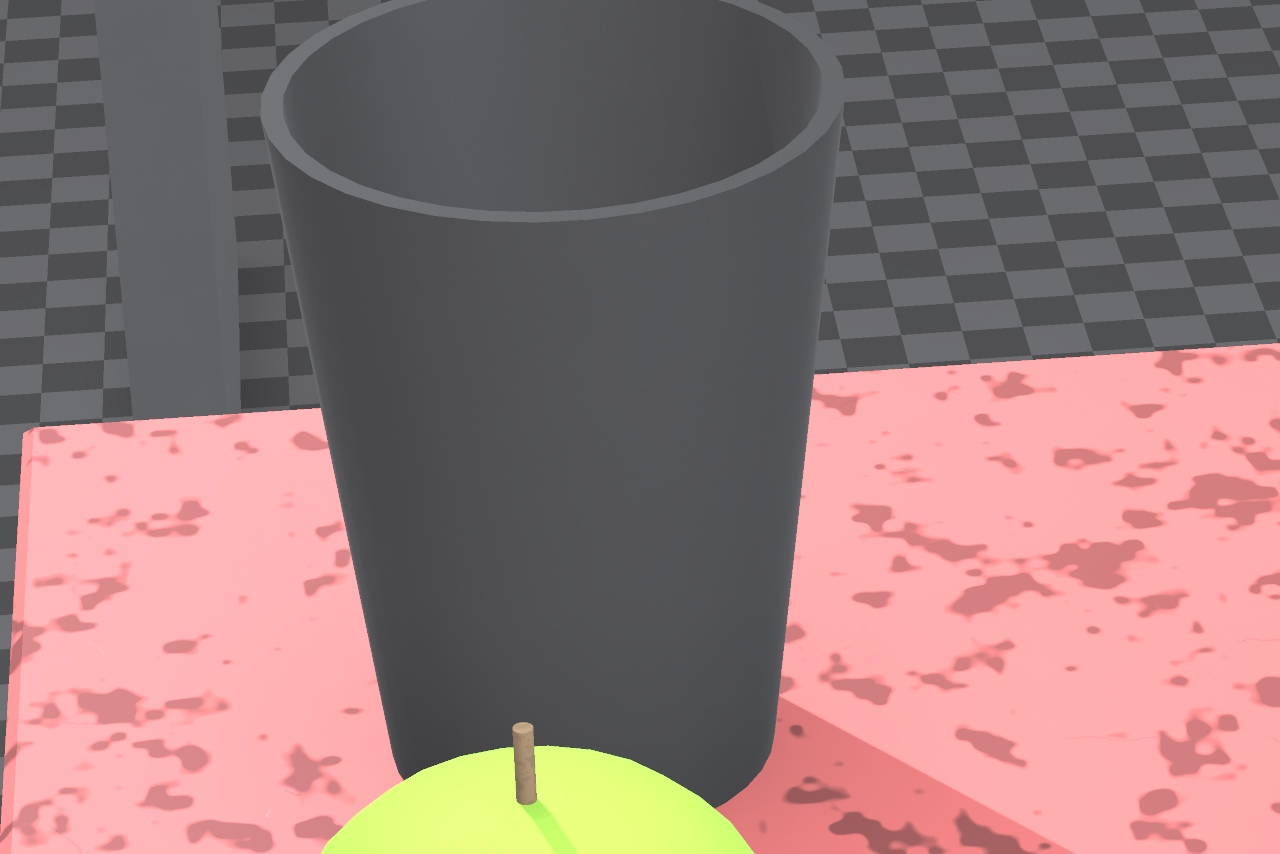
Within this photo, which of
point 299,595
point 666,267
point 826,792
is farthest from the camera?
point 299,595

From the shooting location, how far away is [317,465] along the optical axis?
81.4cm

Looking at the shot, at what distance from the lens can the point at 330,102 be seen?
27.95 inches

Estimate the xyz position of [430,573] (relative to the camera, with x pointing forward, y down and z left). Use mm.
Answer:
(696, 20, 28)

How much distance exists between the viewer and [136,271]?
7.963ft

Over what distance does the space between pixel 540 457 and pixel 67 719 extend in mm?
108

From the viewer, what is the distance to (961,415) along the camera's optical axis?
0.82 m

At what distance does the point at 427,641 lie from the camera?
2.312 feet

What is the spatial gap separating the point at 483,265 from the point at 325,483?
0.15 meters

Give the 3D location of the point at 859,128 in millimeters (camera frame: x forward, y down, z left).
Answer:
(3024, -176, -130)

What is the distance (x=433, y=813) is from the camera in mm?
616

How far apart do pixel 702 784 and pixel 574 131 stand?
0.10 m

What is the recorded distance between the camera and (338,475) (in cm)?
70.7

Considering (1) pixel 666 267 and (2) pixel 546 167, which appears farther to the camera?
(2) pixel 546 167

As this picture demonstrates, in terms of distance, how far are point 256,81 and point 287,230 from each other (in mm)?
2437

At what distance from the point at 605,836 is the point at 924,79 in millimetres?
2490

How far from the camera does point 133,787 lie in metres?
0.73

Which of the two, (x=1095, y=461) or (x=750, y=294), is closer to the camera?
(x=750, y=294)

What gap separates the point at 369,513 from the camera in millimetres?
700

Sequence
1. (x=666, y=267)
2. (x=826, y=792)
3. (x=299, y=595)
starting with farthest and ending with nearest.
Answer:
(x=299, y=595)
(x=826, y=792)
(x=666, y=267)

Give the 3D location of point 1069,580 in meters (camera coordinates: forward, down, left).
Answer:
(0.774, 0.023, -0.065)

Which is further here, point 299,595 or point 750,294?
point 299,595

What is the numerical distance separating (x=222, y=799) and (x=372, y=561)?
4.7 cm
